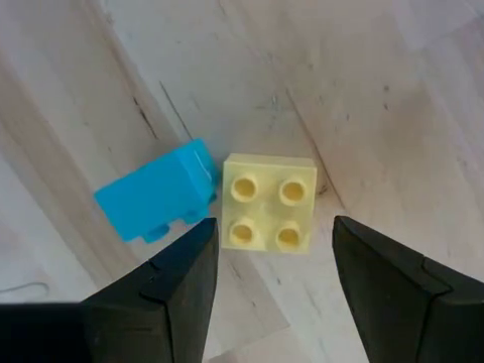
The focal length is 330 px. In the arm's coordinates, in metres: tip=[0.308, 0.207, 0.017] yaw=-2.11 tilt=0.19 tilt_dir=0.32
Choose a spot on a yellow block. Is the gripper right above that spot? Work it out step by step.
Yellow block: at (269, 182)
Where the gripper would land: (284, 232)
Offset right in the image ≈ -0.005 m
Offset up in the image ≈ 0.017 m
Image right, in the arm's axes = (cos(yaw), sin(yaw)) = (cos(-2.11), sin(-2.11)) = (-0.513, -0.858)
Image up, in the arm's axes = (-sin(yaw), cos(yaw)) = (0.858, -0.513)
Move = offset right × image right + offset up × image up = -0.005 × (-0.513, -0.858) + 0.017 × (0.858, -0.513) = (0.017, -0.004) m
New position = tip + move = (0.308, 0.207) + (0.017, -0.004) = (0.325, 0.203) m
Length of the move = √(0.017² + (-0.004)²) = 0.017 m
Lined up (within 0.02 m)? 0.017 < 0.02, so yes
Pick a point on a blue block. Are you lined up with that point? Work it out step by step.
Blue block: at (164, 193)
Where the gripper would land: (284, 232)
Offset right in the image ≈ -0.037 m
Offset up in the image ≈ 0.015 m
Image right, in the arm's axes = (cos(yaw), sin(yaw)) = (cos(-2.11), sin(-2.11)) = (-0.513, -0.858)
Image up, in the arm's axes = (-sin(yaw), cos(yaw)) = (0.858, -0.513)
Move = offset right × image right + offset up × image up = -0.037 × (-0.513, -0.858) + 0.015 × (0.858, -0.513) = (0.032, 0.024) m
New position = tip + move = (0.308, 0.207) + (0.032, 0.024) = (0.340, 0.231) m
Length of the move = √(0.032² + 0.024²) = 0.040 m
Lined up (within 0.02 m)? 0.040 ≥ 0.02, so no
